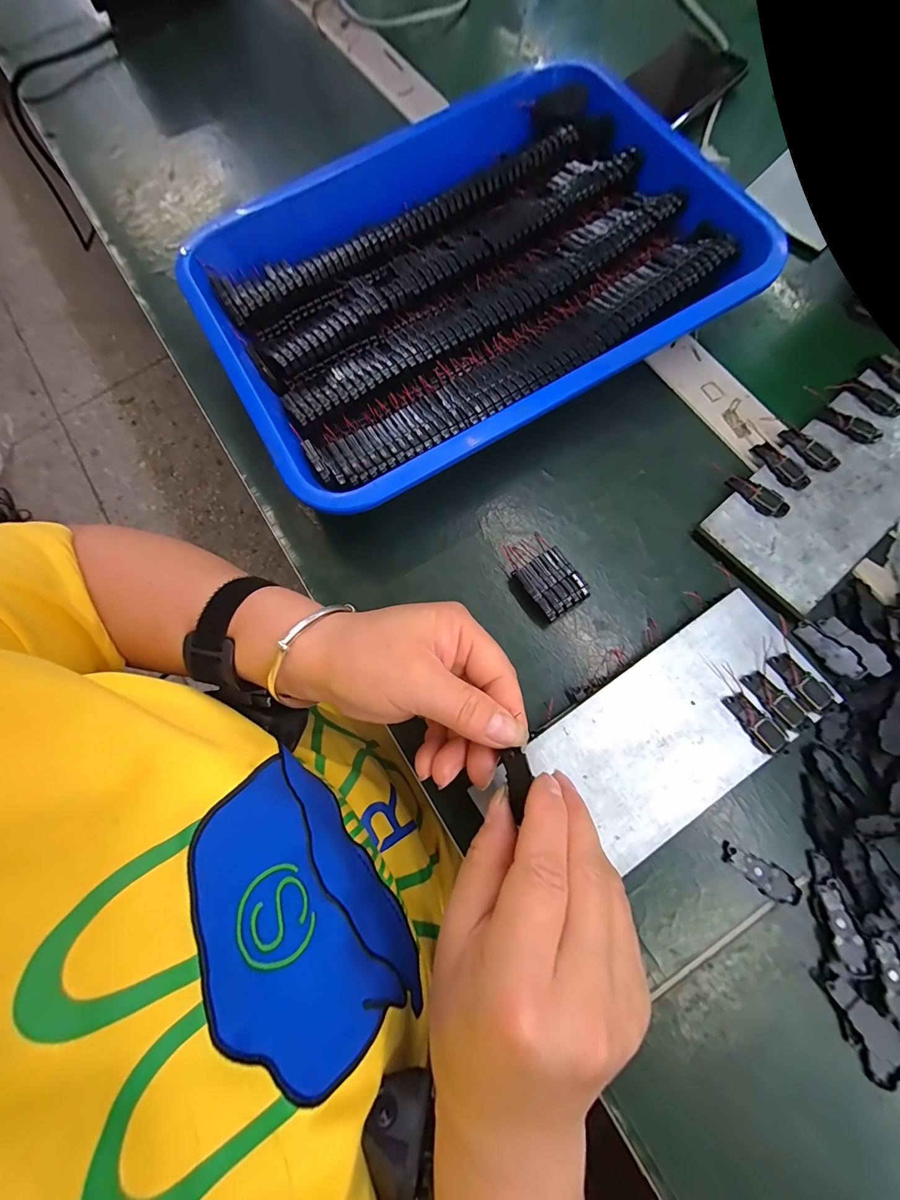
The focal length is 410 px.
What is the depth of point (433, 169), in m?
0.273
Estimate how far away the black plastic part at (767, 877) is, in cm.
22.1
